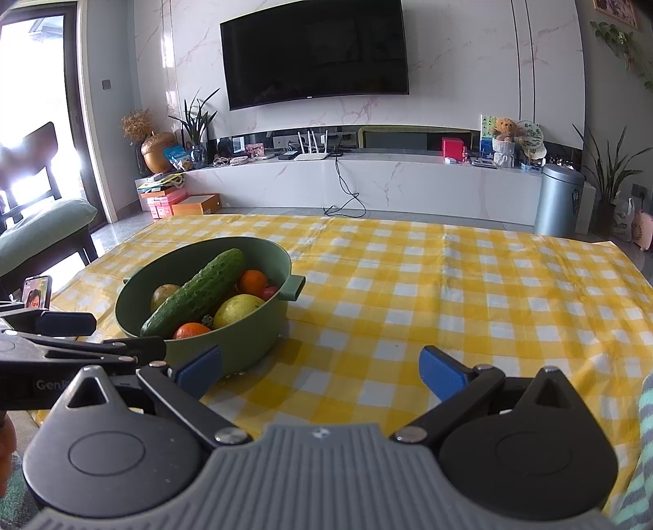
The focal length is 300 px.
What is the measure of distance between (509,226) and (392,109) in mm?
972

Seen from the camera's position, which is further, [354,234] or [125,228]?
[125,228]

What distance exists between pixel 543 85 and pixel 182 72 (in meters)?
2.534

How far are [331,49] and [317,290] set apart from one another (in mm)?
1706

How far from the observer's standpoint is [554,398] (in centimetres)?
6.6

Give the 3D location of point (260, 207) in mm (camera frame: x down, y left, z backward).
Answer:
(-442, 404, -1962)

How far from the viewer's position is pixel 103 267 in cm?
53.0

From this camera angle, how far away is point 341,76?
153.1 centimetres

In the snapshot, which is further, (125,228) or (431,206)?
(125,228)

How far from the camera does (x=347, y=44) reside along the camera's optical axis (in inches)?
55.30

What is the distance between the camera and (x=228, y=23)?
1.478 meters

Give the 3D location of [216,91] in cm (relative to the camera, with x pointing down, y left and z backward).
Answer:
(-132.8, 76.9, -184.7)

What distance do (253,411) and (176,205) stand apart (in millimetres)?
2080

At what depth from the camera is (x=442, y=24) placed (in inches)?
48.43

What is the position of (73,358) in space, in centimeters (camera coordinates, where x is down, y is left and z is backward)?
(3.6, 10.6, -9.4)

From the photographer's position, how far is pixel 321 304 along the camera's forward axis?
14.82 inches

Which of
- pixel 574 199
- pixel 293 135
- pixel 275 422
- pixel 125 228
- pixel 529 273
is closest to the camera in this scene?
pixel 275 422

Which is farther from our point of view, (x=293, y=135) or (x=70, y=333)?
(x=293, y=135)

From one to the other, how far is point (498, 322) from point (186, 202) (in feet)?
6.905

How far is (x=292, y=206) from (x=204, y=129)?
38.01 inches

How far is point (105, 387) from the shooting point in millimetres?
64

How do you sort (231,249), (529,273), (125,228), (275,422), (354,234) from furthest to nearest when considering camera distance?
(125,228) > (354,234) > (529,273) > (231,249) > (275,422)

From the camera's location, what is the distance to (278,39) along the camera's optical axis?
1479mm
